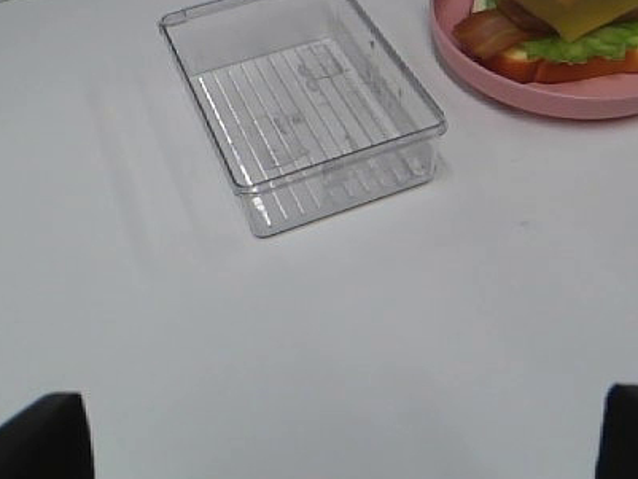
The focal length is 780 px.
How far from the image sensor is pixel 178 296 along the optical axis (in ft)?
1.477

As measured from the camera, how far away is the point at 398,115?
52.4 centimetres

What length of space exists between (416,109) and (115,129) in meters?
0.210

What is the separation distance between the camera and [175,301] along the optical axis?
0.448m

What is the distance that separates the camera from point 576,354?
1.333 ft

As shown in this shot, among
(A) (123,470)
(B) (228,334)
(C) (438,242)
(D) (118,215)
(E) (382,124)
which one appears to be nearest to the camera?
(A) (123,470)

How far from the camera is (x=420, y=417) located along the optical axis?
39.0 centimetres

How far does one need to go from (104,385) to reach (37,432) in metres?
0.326

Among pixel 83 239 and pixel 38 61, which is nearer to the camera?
pixel 83 239

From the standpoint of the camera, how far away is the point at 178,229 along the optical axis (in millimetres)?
484

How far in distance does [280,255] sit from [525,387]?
159 mm

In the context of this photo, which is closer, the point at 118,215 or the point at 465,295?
the point at 465,295

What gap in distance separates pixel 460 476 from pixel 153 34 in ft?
1.376

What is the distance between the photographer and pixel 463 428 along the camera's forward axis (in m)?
0.384

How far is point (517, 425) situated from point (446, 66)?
0.942 ft

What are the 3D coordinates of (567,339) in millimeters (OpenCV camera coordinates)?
(131, 53, 413)

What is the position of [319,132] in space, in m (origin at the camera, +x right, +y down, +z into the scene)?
(0.000, -0.072, 0.533)

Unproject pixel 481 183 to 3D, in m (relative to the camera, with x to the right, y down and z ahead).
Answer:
(0.102, -0.035, 0.491)

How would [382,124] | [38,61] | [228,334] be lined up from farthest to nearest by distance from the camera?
[38,61]
[382,124]
[228,334]

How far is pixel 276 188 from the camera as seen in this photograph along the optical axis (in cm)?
44.6

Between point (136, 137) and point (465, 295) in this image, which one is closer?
point (465, 295)

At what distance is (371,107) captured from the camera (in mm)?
546

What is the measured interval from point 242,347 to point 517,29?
292mm
